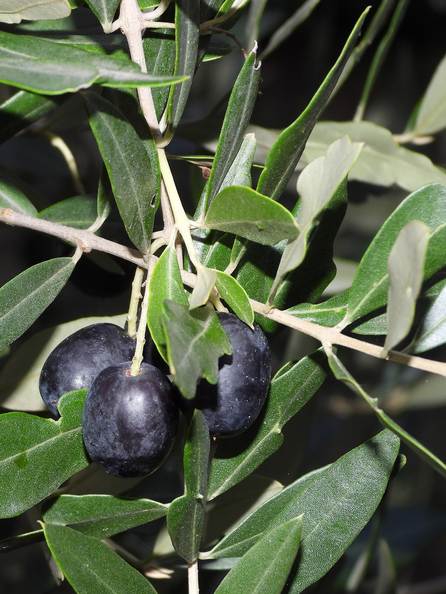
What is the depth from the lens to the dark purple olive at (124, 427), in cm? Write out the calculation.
Opposite edges: (130, 362), (130, 477)
Actual size parallel to the image plane ≈ 2.3 cm
Size in the image = 477 − 362 = 115 px
Focal length ≈ 3320 px
Depth = focal length × actual size / size in the image = 3320 × 2.3 / 115 = 66.4 cm
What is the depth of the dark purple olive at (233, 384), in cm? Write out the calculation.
Opposite edges: (258, 325), (216, 436)
Actual size parallel to the image plane ≈ 2.4 cm
Size in the image = √((258 − 216)² + (436 − 325)²) = 119 px
Depth = focal length × actual size / size in the image = 3320 × 2.4 / 119 = 67.0 cm
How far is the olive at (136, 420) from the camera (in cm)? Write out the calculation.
Opposite edges: (130, 362), (130, 477)
Actual size parallel to the image plane ≈ 2.3 cm
Size in the image = 477 − 362 = 115 px
Depth = focal length × actual size / size in the image = 3320 × 2.3 / 115 = 66.4 cm
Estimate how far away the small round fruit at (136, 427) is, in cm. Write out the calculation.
Opposite edges: (130, 362), (130, 478)
Actual size parallel to the image plane ≈ 2.3 cm
Size in the image = 478 − 362 = 116 px
Depth = focal length × actual size / size in the image = 3320 × 2.3 / 116 = 65.8 cm
